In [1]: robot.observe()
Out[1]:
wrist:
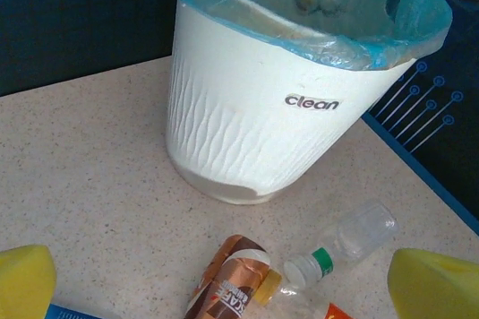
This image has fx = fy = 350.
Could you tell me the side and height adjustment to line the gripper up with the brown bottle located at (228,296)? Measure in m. 0.01 metres right, then 0.23 metres down.
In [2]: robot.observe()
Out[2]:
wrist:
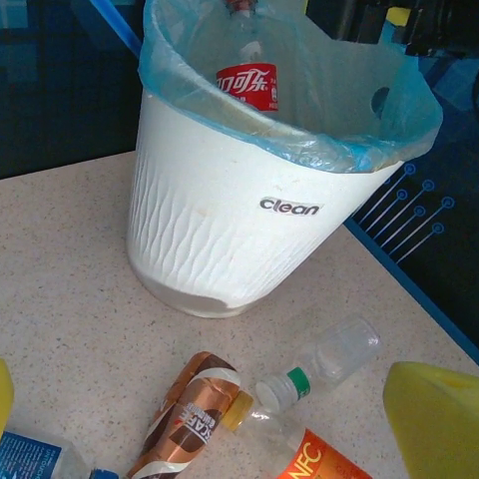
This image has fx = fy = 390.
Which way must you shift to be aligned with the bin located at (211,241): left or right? Right.
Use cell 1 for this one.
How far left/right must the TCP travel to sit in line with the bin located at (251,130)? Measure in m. 0.03 metres right.
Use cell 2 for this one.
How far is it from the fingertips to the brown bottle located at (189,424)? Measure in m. Approximately 0.30 metres.
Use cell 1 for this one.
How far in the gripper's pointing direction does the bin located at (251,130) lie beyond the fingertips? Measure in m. Approximately 0.25 metres.
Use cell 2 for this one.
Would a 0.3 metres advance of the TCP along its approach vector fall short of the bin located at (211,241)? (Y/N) N.
